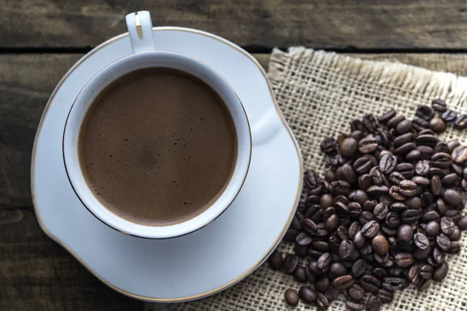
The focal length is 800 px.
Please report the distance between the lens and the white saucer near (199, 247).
The distance between the camera and the white saucer near (199, 247) comes out to 0.420m.
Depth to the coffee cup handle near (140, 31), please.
Measured from the camera, the coffee cup handle near (140, 31) is 0.379m away.
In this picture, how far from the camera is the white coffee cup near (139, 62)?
The camera sees the white coffee cup near (139, 62) at a depth of 0.391m.
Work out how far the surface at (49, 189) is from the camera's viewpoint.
From where the picture was taken, the surface at (49, 189) is about 0.417m away.
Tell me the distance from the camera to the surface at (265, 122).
The surface at (265, 122) lies at roughly 0.419m from the camera.
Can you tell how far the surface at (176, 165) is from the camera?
The distance between the lens and the surface at (176, 165) is 0.397m.
